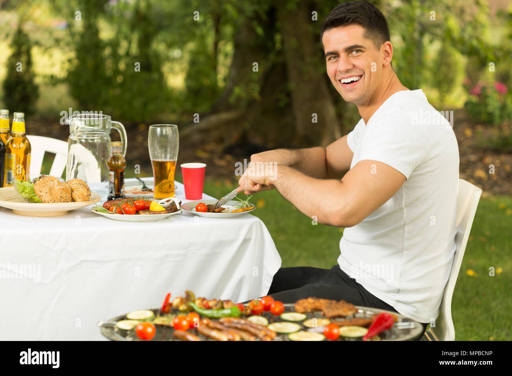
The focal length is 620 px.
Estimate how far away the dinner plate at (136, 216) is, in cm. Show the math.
Endpoints: (92, 211), (181, 212)
Actual size ≈ 33.1 cm
Apparent size = √((181 - 92)² + (212 - 211)²) = 89 px
Distance from the camera = focal length × actual size / apparent size = 620 × 33.1 / 89 = 230.6 cm
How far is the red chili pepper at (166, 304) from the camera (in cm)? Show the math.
Endpoints: (170, 293), (163, 313)
Actual size ≈ 5.8 cm
Apparent size = √((170 - 163)² + (313 - 293)²) = 21 px
Distance from the camera = focal length × actual size / apparent size = 620 × 5.8 / 21 = 171.2 cm
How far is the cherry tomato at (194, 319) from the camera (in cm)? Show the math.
Endpoints: (193, 312), (193, 328)
Actual size ≈ 4.2 cm
Apparent size = 328 - 312 = 16 px
Distance from the camera = focal length × actual size / apparent size = 620 × 4.2 / 16 = 162.8 cm
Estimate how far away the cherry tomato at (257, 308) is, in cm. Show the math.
Endpoints: (256, 299), (256, 315)
Actual size ≈ 4.4 cm
Apparent size = 315 - 299 = 16 px
Distance from the camera = focal length × actual size / apparent size = 620 × 4.4 / 16 = 170.5 cm
